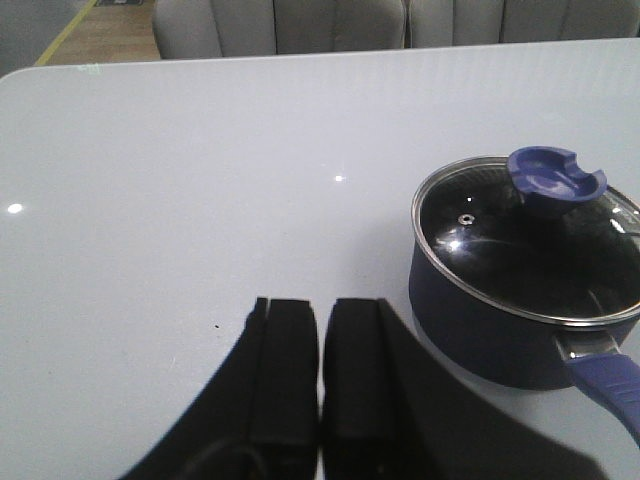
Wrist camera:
please estimate depth for the spot at pixel (158, 158)
a) 41.2 cm
b) 58.3 cm

b

please estimate depth for the spot at pixel (118, 347)
a) 10.9 cm
b) 16.6 cm
c) 38.3 cm
d) 25.2 cm

c

please estimate depth for the spot at pixel (20, 106)
a) 25.7 cm
b) 41.7 cm
c) 67.6 cm
d) 15.9 cm

c

please estimate depth for the spot at pixel (108, 251)
a) 89.9 cm
b) 337.6 cm
c) 174.2 cm
d) 46.4 cm

d

